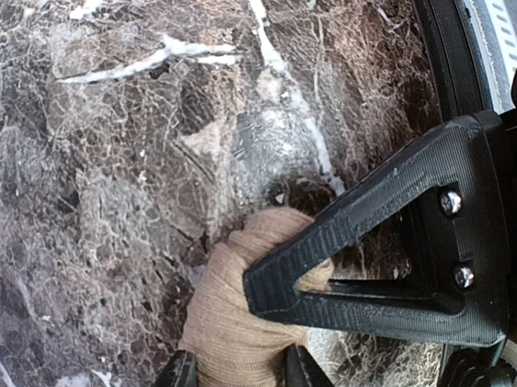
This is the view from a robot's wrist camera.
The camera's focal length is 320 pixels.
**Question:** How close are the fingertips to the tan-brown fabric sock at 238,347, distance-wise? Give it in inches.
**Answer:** Roughly 0.2 inches

